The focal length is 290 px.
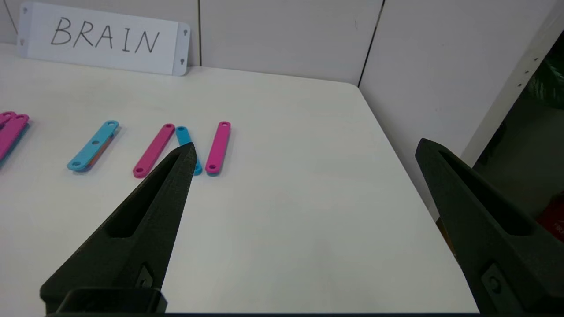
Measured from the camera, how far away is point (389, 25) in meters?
0.598

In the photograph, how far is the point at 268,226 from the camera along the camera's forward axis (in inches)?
13.04

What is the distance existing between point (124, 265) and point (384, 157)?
45.9cm

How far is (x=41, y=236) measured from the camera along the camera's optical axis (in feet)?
0.935

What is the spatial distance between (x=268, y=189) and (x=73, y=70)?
51.4 cm

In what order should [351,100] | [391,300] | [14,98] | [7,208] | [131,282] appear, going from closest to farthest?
[131,282] → [391,300] → [7,208] → [14,98] → [351,100]

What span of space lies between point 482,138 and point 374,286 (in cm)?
26.4

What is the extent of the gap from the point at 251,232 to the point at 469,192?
0.259 metres

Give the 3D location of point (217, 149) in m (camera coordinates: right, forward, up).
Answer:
(-0.098, 0.419, 0.019)

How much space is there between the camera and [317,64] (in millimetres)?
700

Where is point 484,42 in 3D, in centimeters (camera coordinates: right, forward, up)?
(26.4, 37.4, 15.8)

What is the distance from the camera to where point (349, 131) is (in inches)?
21.04

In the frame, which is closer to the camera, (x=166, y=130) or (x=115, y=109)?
(x=166, y=130)

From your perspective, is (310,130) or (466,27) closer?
(466,27)

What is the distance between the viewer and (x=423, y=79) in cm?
49.3

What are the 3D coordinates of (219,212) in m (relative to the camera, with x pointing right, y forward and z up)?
(-0.076, 0.338, -0.059)

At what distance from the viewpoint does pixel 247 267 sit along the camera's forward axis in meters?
0.285

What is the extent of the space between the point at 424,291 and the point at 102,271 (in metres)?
0.304

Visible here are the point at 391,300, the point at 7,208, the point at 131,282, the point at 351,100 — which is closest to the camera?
the point at 131,282

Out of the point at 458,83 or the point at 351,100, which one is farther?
the point at 351,100

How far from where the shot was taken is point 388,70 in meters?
0.604

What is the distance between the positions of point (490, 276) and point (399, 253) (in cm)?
26.3

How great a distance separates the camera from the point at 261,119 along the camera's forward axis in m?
0.527
